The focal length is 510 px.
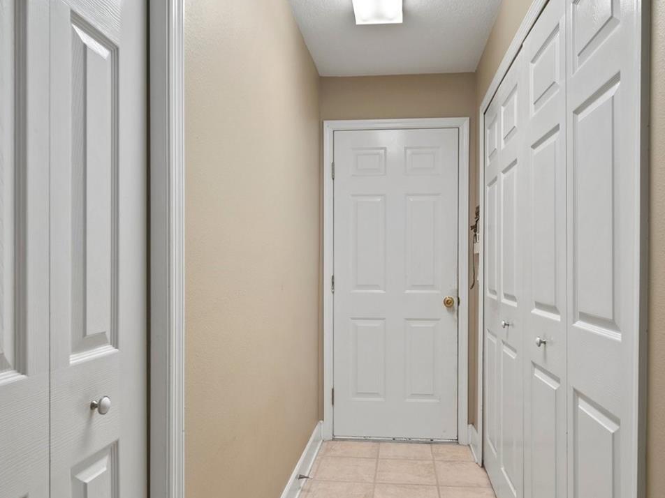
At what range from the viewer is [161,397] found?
1.22 meters

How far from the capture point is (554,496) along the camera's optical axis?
5.25ft

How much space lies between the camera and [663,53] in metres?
1.02

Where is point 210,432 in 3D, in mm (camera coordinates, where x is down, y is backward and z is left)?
(532, -1481, 348)

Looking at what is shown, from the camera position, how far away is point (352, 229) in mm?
3528

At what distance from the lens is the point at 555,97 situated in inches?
65.4

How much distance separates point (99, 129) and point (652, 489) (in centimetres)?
137

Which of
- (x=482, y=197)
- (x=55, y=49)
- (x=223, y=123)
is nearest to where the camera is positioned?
(x=55, y=49)

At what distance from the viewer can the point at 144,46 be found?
1.25m

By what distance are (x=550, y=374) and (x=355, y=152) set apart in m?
2.23

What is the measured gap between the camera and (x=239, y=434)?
1.76 metres

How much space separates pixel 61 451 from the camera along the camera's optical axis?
92 centimetres

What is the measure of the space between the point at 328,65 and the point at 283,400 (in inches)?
85.5

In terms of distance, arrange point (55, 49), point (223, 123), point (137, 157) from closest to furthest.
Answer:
point (55, 49)
point (137, 157)
point (223, 123)

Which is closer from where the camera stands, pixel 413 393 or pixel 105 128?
pixel 105 128

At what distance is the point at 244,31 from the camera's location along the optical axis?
6.17 feet

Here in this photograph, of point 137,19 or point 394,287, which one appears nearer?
point 137,19

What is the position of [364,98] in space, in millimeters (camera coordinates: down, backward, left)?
(-1019, -3574, -228)

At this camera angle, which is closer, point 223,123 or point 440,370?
point 223,123

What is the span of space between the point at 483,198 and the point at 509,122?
2.24ft

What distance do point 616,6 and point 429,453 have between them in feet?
9.03

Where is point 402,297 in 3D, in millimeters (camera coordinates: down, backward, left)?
(337, -3463, -481)

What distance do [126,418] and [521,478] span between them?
1607mm
